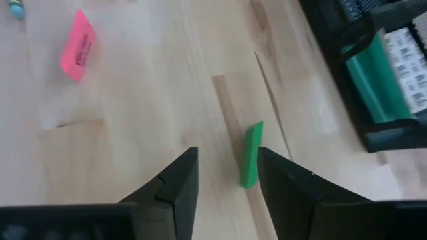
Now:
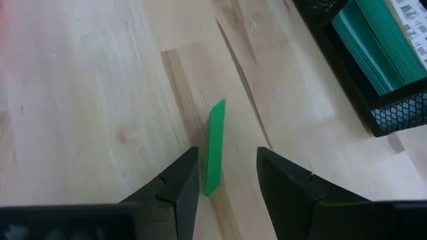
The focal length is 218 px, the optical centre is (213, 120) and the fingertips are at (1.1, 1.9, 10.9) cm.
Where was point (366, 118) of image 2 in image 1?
[363, 138]
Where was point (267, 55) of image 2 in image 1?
[292, 83]
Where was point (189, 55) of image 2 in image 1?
[233, 81]
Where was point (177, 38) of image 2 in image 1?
[225, 66]
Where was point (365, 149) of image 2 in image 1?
[359, 160]
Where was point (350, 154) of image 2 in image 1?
[347, 163]
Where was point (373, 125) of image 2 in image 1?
[368, 144]
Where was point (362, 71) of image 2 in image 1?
[365, 103]
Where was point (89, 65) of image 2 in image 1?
[160, 84]
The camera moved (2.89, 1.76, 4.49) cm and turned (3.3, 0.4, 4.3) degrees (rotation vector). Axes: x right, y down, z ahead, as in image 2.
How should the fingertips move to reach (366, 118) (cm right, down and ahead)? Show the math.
Match in image 1: (363, 138)
Lens distortion: small
Corrected for the turn = (363, 138) rotated by (-3.3, -0.4, -4.3) degrees = (363, 139)
Shift in y = 139 - 118 = 21 px
Pixels from centre = 139 - 120 = 19 px
Depth = (focal length × move down - pixels from centre × move ahead) / shift = (218 × 1.76 - 19 × 4.49) / 21 = (383.68 - 85.31) / 21 = 298.37 / 21 = 14.2 cm
Right of the camera = (x - centre x) × depth / focal length = (366 - 213) × 14.2 / 218 = 10.0 cm
Down from the camera = (y - centre y) × depth / focal length = (118 - 120) × 14.2 / 218 = -0.1 cm
Offset = (right, down, depth) - fingertips = (10.0, -0.1, 14.2) - (1.1, 1.9, 10.9) = (8.9, -2.0, 3.3) cm
Would closing now pinch that exact spot? no
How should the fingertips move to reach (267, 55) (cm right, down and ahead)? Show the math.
Match in image 1: (292, 83)
Lens distortion: small
Corrected for the turn = (292, 83) rotated by (-3.3, -0.4, -4.3) degrees = (287, 90)
Shift in y = 90 - 55 = 35 px
Pixels from centre = 90 - 120 = -30 px
Depth = (focal length × move down - pixels from centre × move ahead) / shift = (218 × 1.76 - (-30) × 4.49) / 35 = (383.68 - (-134.7)) / 35 = 518.38 / 35 = 14.8 cm
Right of the camera = (x - centre x) × depth / focal length = (267 - 213) × 14.8 / 218 = 3.7 cm
Down from the camera = (y - centre y) × depth / focal length = (55 - 120) × 14.8 / 218 = -4.4 cm
Offset = (right, down, depth) - fingertips = (3.7, -4.4, 14.8) - (1.1, 1.9, 10.9) = (2.6, -6.3, 3.9) cm
Would closing now pinch that exact spot? no
